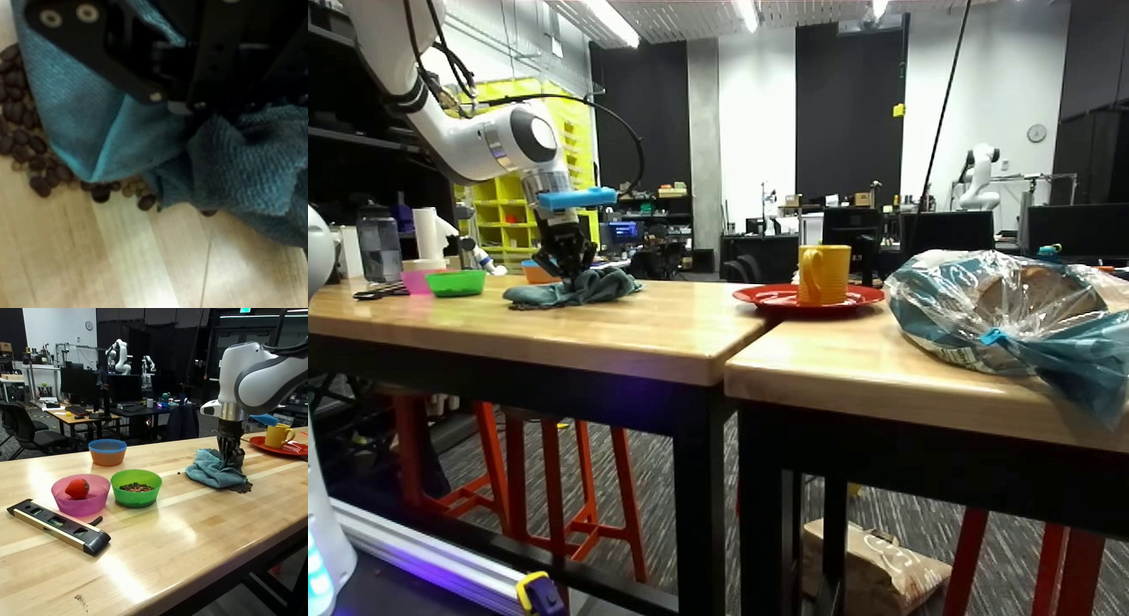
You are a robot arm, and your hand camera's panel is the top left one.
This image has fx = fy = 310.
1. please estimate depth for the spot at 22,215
0.203 m
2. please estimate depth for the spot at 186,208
0.216 m
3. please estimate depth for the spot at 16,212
0.202 m
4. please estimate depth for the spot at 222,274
0.216 m
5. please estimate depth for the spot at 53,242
0.204 m
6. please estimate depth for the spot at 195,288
0.213 m
